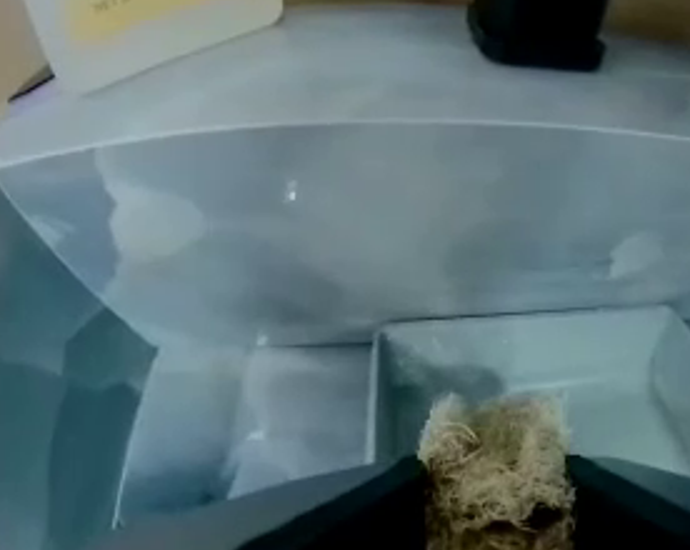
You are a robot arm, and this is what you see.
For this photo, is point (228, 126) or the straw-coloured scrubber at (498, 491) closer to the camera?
The closer one is the straw-coloured scrubber at (498, 491).
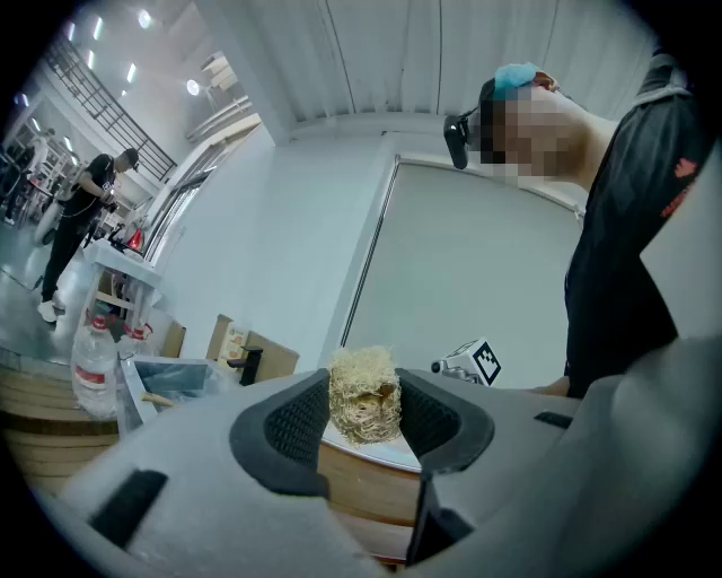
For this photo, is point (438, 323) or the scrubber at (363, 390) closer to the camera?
The closer one is the scrubber at (363, 390).
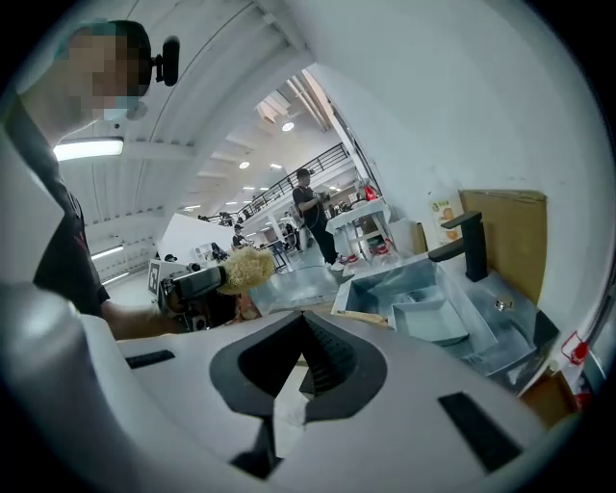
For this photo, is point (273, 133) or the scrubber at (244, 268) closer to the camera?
The closer one is the scrubber at (244, 268).
